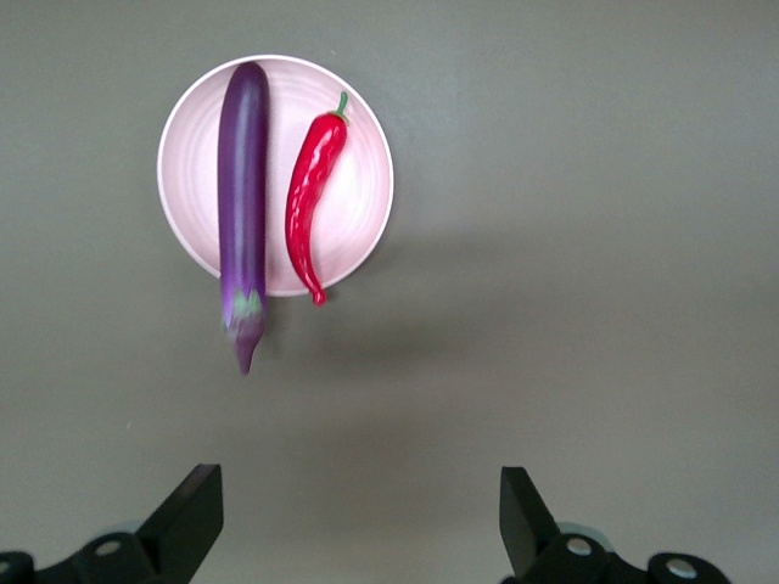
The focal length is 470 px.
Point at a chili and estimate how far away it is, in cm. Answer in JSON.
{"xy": [313, 196], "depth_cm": 40.6}
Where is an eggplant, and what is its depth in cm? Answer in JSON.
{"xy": [241, 196], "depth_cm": 38.3}
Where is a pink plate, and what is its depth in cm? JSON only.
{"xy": [368, 201], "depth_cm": 42.0}
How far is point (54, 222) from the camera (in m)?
0.421
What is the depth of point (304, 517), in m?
0.505
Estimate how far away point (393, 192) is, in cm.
43.1
